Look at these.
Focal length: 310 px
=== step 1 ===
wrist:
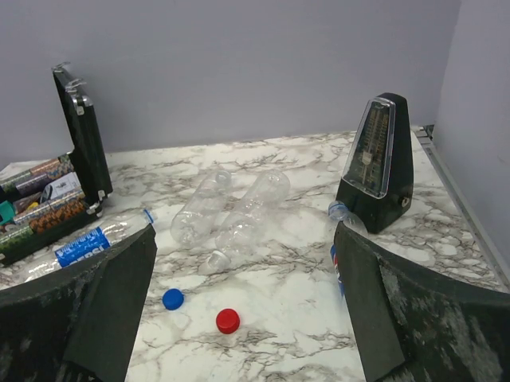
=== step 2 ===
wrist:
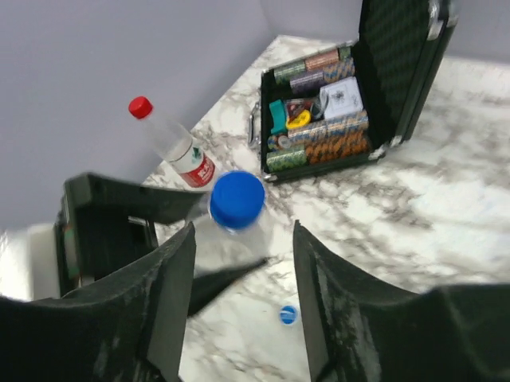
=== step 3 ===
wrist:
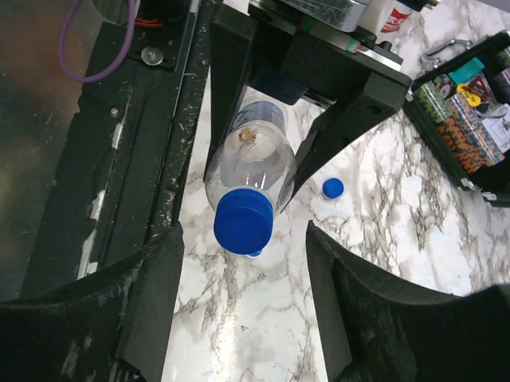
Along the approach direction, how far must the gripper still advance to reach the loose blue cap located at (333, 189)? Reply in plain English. 22.3 cm.
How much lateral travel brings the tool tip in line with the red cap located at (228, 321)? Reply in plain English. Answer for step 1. It comes to 3.2 cm to the left.
